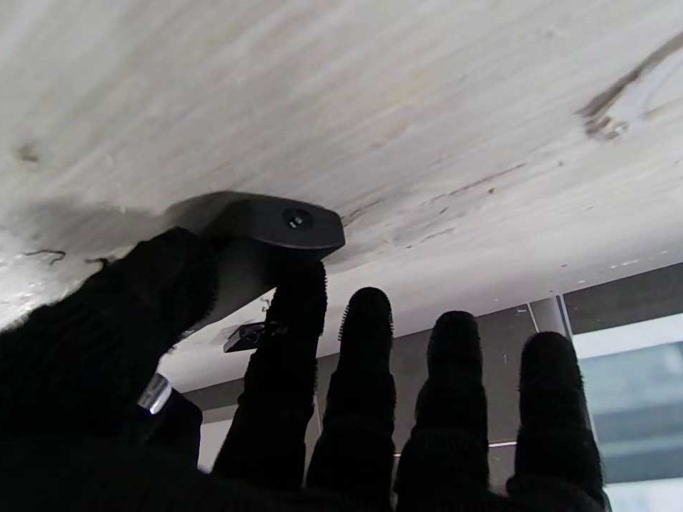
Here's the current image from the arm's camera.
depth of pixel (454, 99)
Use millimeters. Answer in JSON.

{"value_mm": 82}

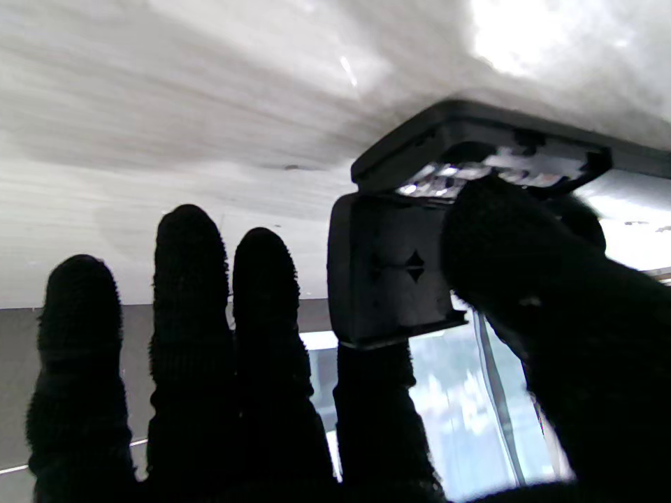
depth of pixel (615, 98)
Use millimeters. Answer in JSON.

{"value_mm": 95}

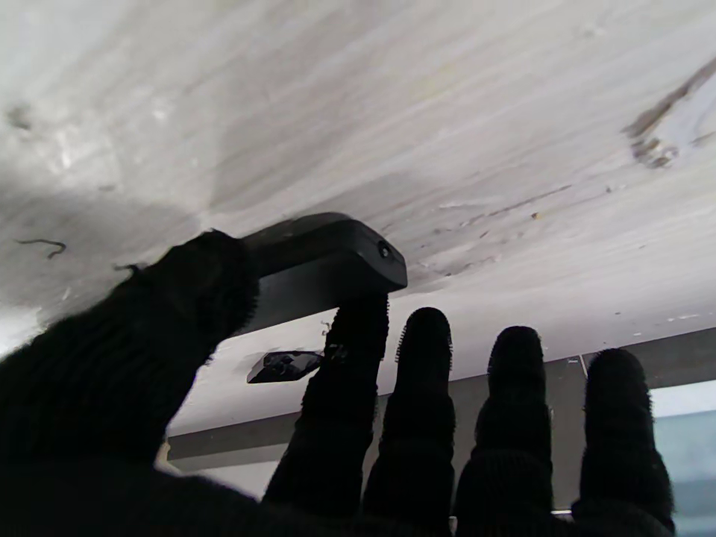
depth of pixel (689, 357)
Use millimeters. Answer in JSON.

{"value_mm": 387}

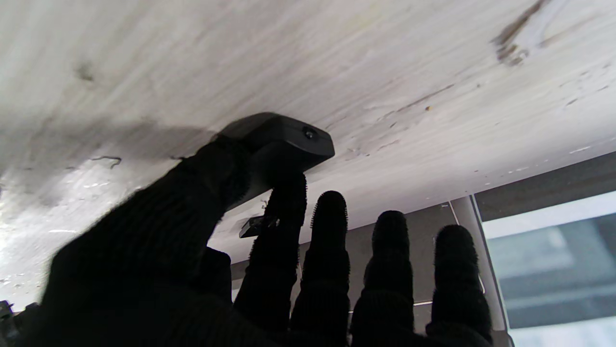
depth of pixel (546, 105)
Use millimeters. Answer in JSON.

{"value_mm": 146}

